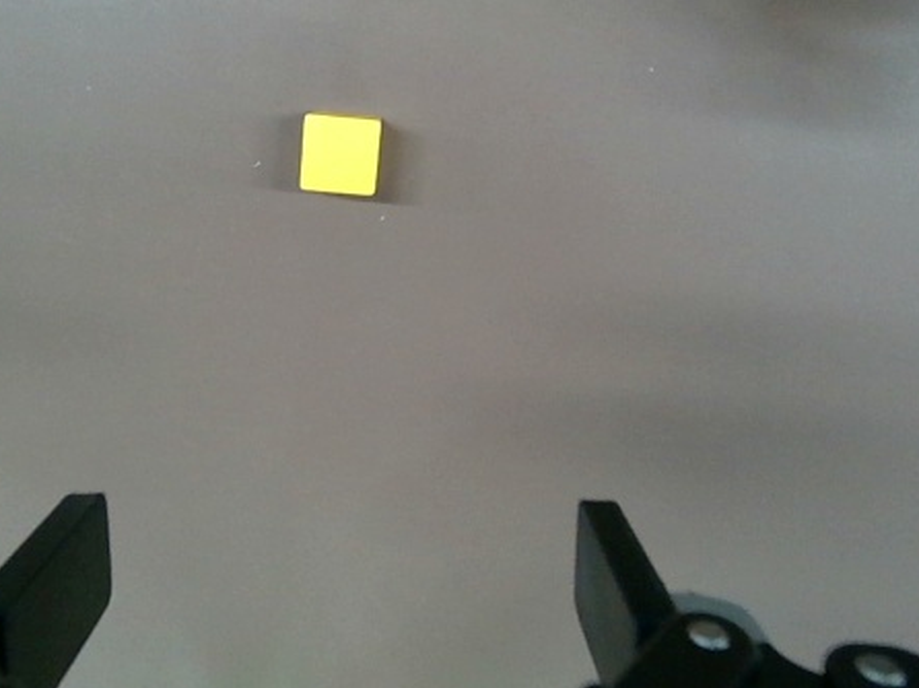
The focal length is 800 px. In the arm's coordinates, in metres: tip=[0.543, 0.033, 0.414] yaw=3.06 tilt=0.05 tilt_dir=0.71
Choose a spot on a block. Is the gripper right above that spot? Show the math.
Block: pixel (341, 145)
Going straight down, the gripper lands at: (403, 223)
Offset right in the picture ≈ -0.039 m
Offset up in the picture ≈ 0.060 m
Picture right, in the arm's axes = (cos(yaw), sin(yaw)) = (cos(3.06), sin(3.06)) = (-0.997, 0.082)
Picture up, in the arm's axes = (-sin(yaw), cos(yaw)) = (-0.082, -0.997)
Move = offset right × picture right + offset up × picture up = -0.039 × (-0.997, 0.082) + 0.060 × (-0.082, -0.997) = (0.034, -0.063) m
Target = tip + move = (0.543, 0.033) + (0.034, -0.063) = (0.577, -0.030) m
Distance to move = √(0.034² + (-0.063)²) = 0.072 m
Lined up (within 0.02 m)? 0.072 ≥ 0.02, so no
